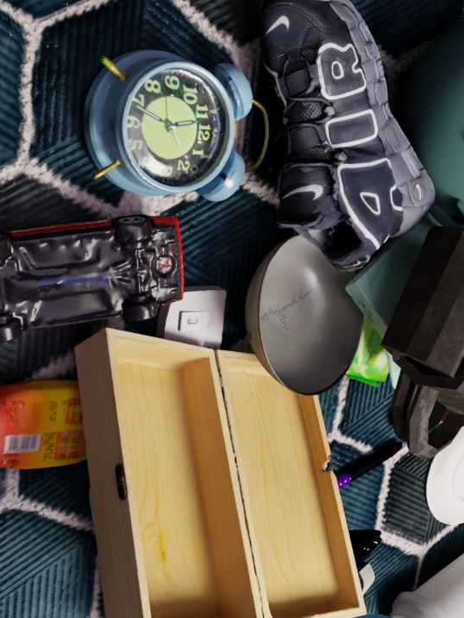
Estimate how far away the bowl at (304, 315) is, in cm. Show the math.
Opposite edges: (300, 235), (300, 394)
Actual span ≈ 15.0 cm
Apparent span = 394 - 235 = 159 px
Focal length ≈ 790 px
Depth = focal length × actual span / apparent span = 790 × 15.0 / 159 = 74.5 cm
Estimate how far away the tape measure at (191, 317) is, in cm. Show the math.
Opposite edges: (158, 317), (224, 317)
Actual span ≈ 6.0 cm
Apparent span = 224 - 158 = 66 px
Depth = focal length × actual span / apparent span = 790 × 6.0 / 66 = 71.8 cm
